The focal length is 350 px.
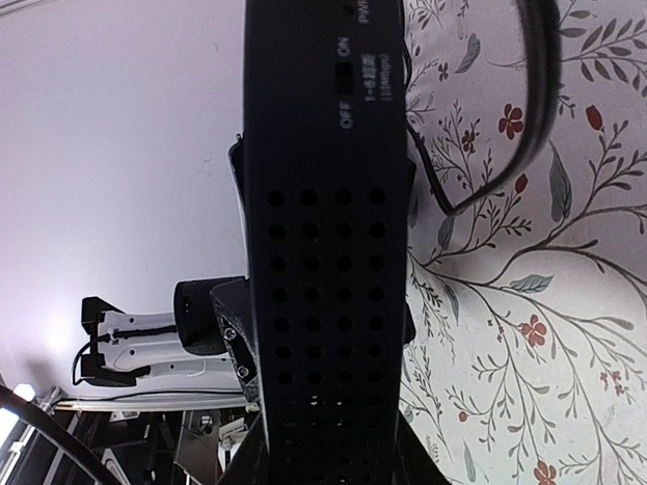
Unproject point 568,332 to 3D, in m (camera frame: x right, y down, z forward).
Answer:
(0.099, 0.037, 0.116)

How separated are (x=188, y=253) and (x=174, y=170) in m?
0.181

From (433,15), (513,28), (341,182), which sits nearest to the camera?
(341,182)

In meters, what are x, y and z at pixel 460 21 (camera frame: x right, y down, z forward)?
(0.076, -0.123, 0.160)

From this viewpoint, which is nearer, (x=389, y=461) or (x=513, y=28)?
(x=389, y=461)

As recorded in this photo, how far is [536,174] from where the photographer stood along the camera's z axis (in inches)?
5.11

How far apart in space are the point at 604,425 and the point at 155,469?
5794 millimetres

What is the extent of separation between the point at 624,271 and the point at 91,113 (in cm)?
83.6

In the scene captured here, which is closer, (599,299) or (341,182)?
(341,182)

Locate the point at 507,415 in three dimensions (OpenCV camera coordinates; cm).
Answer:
(9.5, 9.0, 15.2)

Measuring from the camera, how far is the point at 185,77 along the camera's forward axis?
638 mm

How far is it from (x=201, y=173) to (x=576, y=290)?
701mm

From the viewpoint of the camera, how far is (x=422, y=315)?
0.250m

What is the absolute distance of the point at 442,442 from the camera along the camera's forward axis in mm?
218

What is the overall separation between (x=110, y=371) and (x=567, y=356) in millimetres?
400

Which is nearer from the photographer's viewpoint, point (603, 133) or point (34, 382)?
point (603, 133)

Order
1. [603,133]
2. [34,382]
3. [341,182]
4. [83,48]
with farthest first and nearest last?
[34,382], [83,48], [603,133], [341,182]

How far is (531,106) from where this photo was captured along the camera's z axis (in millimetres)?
126

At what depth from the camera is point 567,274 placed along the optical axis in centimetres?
11.7

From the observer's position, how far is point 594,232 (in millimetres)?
102

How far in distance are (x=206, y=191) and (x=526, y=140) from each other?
66.9cm

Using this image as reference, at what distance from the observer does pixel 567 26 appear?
0.095 m

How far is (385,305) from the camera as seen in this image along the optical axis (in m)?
0.065
